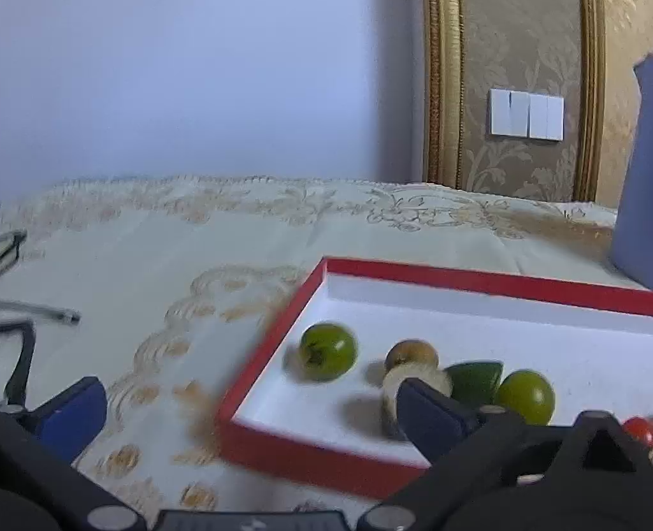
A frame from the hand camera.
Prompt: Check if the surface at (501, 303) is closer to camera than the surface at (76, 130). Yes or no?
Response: Yes

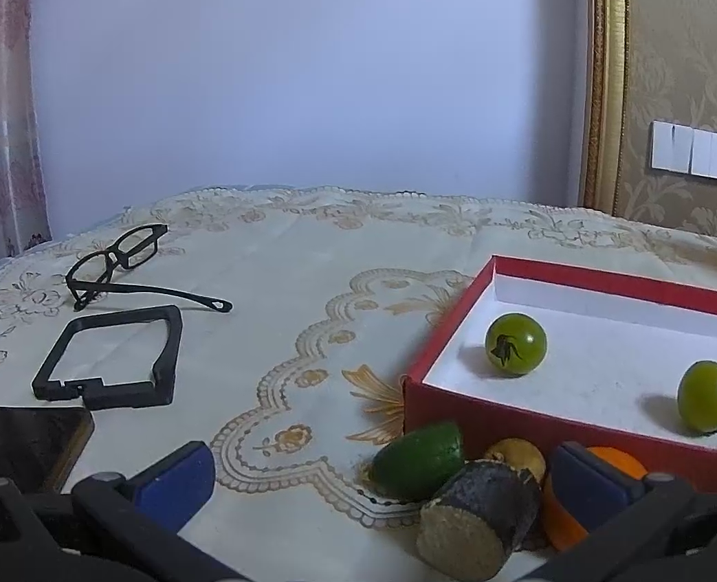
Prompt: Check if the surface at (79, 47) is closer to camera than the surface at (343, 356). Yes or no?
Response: No

